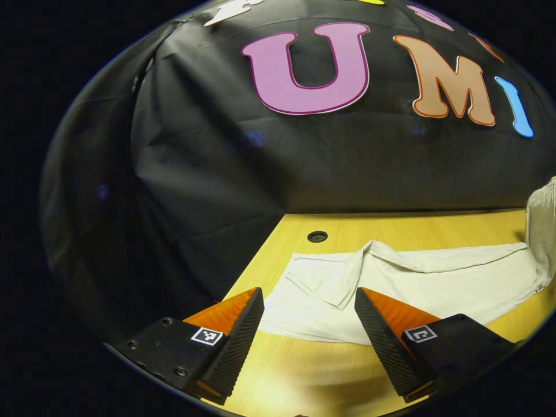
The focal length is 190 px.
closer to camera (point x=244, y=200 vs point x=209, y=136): point x=209, y=136
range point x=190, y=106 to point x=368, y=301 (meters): 0.606
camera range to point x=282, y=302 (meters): 0.280
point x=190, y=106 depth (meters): 0.416
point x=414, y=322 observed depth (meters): 0.063
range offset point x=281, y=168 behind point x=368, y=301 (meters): 0.383
